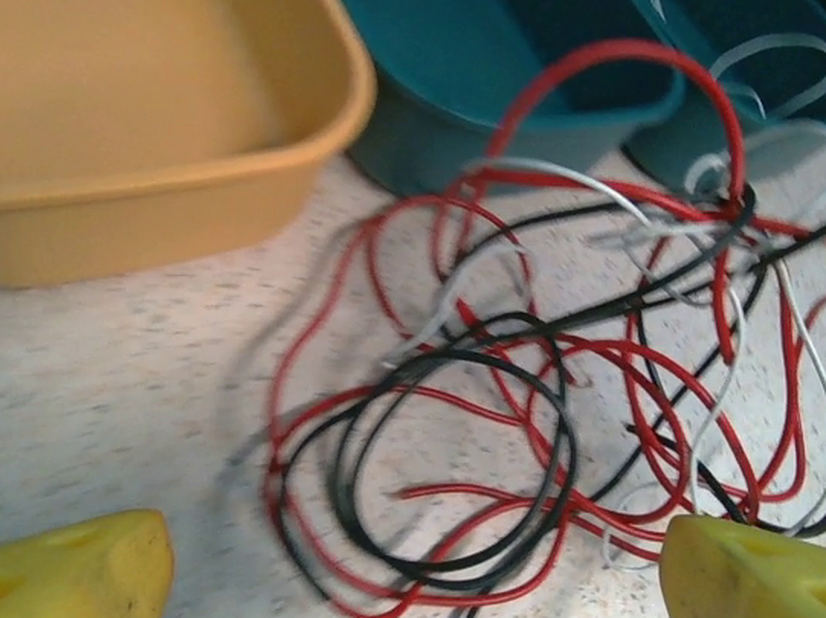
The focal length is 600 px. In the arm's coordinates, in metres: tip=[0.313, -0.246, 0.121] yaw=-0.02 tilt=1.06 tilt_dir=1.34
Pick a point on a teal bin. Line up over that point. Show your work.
Teal bin: at (458, 35)
Where the gripper would land: (297, 613)
Offset right in the image: about 0.059 m
Offset up in the image: about 0.300 m
Image right, in the arm's axes = (cos(yaw), sin(yaw)) = (cos(-0.02), sin(-0.02)) = (1.000, -0.020)
Image up, in the arm's axes = (-sin(yaw), cos(yaw)) = (0.020, 1.000)
Move = offset right * image right + offset up * image up = 0.059 * (1.000, -0.020) + 0.300 * (0.020, 1.000) = (0.065, 0.299) m
Target = tip + move = (0.313, -0.246) + (0.065, 0.299) = (0.378, 0.053) m
Distance to move = sqrt(0.065^2 + 0.299^2) = 0.306 m
Lined up already (within 0.02 m)? 0.306 >= 0.02, so no
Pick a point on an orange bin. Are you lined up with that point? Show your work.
Orange bin: at (122, 116)
Where the gripper would land: (297, 613)
Offset right in the image: about -0.092 m
Offset up in the image: about 0.177 m
Image right, in the arm's axes = (cos(yaw), sin(yaw)) = (cos(-0.02), sin(-0.02)) = (1.000, -0.020)
Image up, in the arm's axes = (-sin(yaw), cos(yaw)) = (0.020, 1.000)
Move = offset right * image right + offset up * image up = -0.092 * (1.000, -0.020) + 0.177 * (0.020, 1.000) = (-0.088, 0.179) m
Target = tip + move = (0.313, -0.246) + (-0.088, 0.179) = (0.225, -0.067) m
Distance to move = sqrt((-0.088)^2 + 0.179^2) = 0.199 m
Lined up (within 0.02 m)? 0.199 >= 0.02, so no
